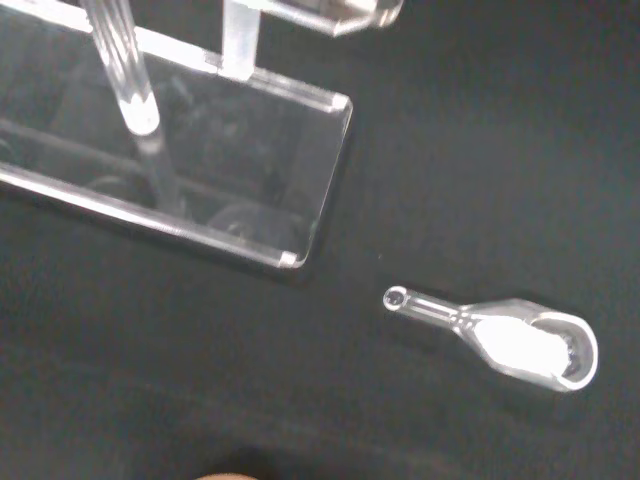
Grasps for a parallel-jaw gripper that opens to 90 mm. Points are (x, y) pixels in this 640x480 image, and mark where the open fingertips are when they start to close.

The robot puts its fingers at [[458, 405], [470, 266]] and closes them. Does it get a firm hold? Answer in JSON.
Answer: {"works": false, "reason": "slips"}

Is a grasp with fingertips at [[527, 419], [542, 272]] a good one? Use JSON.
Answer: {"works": true}

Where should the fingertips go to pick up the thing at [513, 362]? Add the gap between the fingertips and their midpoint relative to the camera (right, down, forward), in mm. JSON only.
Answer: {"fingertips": [[470, 274], [593, 408]], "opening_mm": 87, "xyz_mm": [103, 49, 305]}

